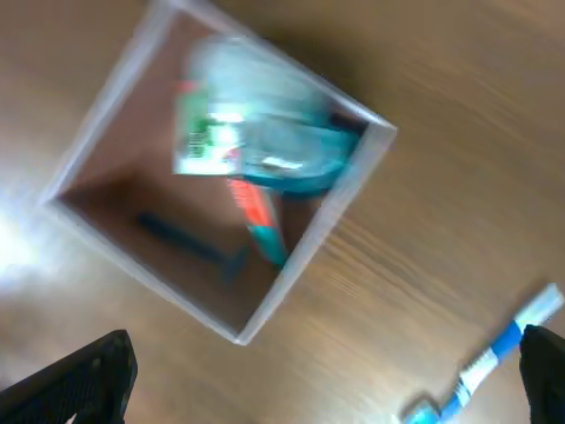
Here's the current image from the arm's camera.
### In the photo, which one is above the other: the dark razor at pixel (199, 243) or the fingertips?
the dark razor at pixel (199, 243)

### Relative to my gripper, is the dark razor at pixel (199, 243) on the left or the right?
left

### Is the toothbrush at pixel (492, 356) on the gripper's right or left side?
right

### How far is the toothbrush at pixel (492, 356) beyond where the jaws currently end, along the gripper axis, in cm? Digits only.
18.8

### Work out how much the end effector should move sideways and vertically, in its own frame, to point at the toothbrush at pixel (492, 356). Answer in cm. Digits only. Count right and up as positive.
(15.7, -19.2)

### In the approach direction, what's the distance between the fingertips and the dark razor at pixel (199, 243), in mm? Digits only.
256

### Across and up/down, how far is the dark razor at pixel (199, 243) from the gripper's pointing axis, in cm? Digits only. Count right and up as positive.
(-11.8, -11.4)

